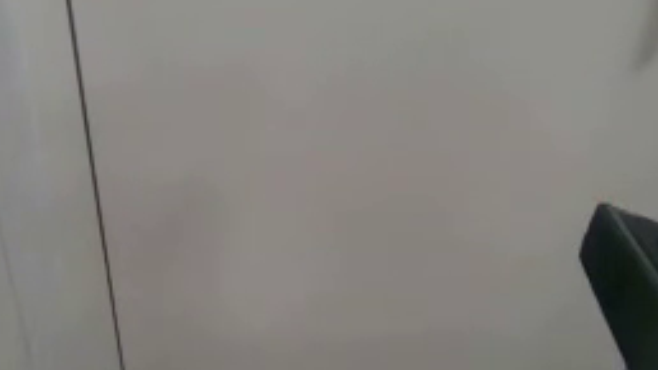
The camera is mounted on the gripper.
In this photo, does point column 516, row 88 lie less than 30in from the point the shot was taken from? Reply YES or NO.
YES

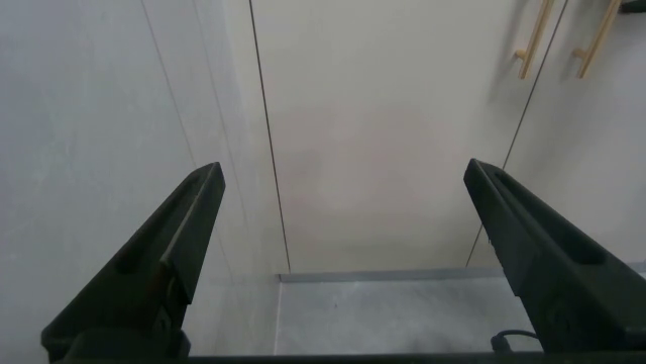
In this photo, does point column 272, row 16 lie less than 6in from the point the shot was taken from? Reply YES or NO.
NO

